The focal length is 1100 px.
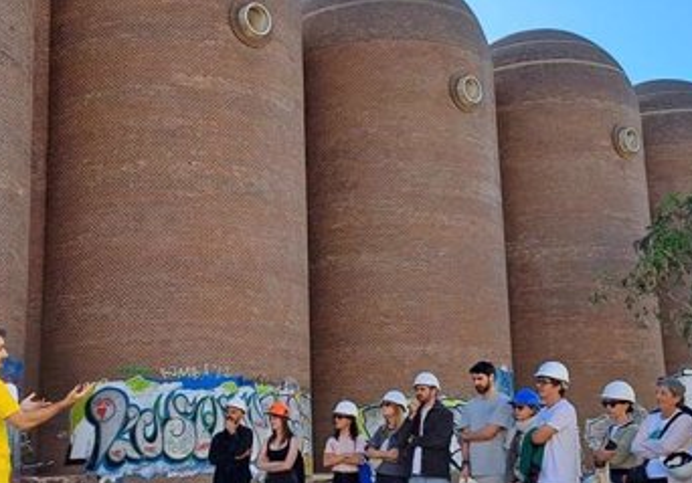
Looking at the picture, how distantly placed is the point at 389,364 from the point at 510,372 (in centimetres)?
473

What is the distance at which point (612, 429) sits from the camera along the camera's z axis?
10706mm

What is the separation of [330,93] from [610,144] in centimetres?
1077

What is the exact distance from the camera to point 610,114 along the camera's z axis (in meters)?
37.4

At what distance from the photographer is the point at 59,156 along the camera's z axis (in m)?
25.9

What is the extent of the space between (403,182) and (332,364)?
5.43 metres

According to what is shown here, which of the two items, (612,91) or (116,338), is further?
(612,91)

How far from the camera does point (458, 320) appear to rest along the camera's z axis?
30458mm

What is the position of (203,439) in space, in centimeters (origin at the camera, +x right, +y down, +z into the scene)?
(-308, 427, 2397)

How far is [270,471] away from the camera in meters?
11.1

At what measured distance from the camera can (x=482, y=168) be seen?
32421 millimetres

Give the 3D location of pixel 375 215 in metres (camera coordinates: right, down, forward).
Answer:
(0.82, -0.74, 30.59)

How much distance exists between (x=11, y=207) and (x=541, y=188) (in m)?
19.2

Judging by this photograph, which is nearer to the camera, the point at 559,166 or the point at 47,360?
the point at 47,360

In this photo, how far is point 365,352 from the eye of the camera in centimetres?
2980

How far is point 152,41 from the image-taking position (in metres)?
25.8

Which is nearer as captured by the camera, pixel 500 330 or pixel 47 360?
pixel 47 360

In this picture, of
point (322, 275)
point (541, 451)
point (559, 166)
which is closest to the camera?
point (541, 451)

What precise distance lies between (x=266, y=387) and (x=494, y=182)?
11170 millimetres

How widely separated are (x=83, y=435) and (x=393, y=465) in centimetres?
1392

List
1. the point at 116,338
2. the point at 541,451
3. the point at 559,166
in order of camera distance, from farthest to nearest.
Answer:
the point at 559,166 → the point at 116,338 → the point at 541,451

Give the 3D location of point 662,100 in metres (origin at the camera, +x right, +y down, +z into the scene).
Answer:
(12.60, -5.64, 43.53)

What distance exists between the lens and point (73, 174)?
25543mm
